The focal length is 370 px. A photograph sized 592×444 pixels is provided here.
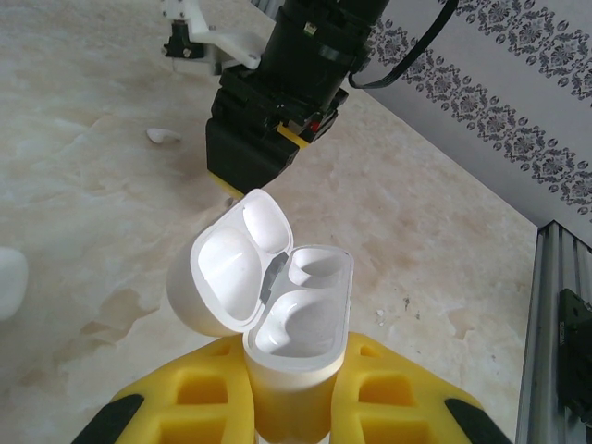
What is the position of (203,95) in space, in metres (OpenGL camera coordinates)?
(-0.102, 0.153, -0.429)

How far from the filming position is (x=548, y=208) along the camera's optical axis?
2.129ft

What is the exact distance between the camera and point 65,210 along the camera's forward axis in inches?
10.06

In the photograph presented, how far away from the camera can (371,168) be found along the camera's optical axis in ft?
1.597

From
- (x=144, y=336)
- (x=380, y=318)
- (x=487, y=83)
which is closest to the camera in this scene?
(x=144, y=336)

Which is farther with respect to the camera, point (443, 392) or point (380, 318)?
point (380, 318)

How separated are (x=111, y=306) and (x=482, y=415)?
0.221 m

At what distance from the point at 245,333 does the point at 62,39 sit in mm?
443

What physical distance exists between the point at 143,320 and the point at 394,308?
0.707ft

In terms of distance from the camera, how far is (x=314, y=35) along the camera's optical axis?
211 millimetres

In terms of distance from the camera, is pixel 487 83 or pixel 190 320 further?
pixel 487 83

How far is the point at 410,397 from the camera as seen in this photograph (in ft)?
0.217

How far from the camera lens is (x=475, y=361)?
0.332m

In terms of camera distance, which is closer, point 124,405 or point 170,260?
point 124,405

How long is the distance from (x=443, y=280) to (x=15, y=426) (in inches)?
14.63

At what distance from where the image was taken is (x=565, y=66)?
1.838 ft

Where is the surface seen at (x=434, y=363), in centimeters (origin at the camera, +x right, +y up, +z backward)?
(12.4, -11.8, -31.0)

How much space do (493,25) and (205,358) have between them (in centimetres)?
71.6

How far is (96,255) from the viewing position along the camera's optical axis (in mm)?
244

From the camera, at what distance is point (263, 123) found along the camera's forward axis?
226 mm

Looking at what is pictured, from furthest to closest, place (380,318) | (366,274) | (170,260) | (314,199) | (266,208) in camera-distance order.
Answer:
(314,199)
(366,274)
(380,318)
(170,260)
(266,208)

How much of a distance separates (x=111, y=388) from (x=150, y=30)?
0.455 meters

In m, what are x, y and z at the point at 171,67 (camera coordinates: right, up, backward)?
(-0.144, 0.191, -0.439)
